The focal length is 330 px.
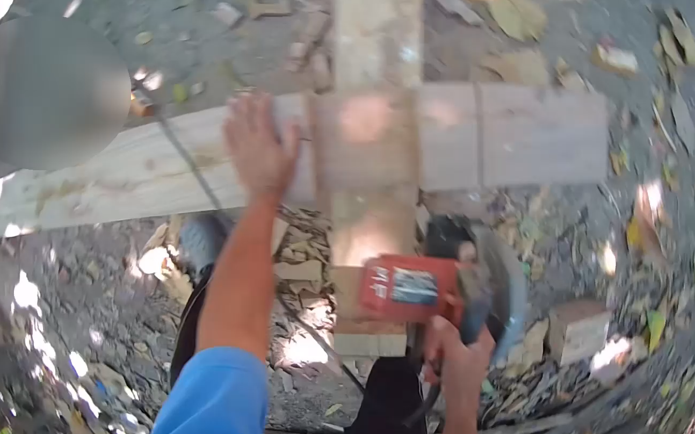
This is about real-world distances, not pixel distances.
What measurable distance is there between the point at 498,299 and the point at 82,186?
80.0 cm

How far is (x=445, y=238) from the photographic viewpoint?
533 mm

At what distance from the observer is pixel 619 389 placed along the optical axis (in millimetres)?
963

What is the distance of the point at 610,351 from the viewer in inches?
37.11

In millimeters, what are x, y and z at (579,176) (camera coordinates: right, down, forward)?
(415, -74, 482)

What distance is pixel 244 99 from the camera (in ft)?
1.569

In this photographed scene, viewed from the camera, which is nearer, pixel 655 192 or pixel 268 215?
pixel 268 215

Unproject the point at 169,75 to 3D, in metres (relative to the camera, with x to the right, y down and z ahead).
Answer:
(-0.595, -0.466, 0.904)

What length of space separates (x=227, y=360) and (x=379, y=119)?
44.9cm

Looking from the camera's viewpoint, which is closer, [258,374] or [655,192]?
[258,374]

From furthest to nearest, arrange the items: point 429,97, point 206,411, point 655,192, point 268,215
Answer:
point 655,192, point 429,97, point 268,215, point 206,411

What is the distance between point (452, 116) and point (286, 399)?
114.0cm

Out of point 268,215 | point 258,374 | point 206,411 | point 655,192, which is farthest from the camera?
point 655,192

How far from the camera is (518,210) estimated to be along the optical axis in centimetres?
88.9

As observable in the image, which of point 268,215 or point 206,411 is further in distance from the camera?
point 268,215

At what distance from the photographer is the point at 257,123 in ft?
1.564

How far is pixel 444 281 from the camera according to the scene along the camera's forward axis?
1.393 feet

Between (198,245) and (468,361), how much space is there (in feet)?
2.670

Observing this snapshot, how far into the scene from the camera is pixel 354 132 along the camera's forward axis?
1.881 feet

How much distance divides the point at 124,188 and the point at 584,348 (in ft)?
4.406

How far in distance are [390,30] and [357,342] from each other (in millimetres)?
685

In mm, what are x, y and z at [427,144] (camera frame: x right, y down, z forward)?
(125, -114, 501)

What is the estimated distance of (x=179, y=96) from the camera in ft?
3.024
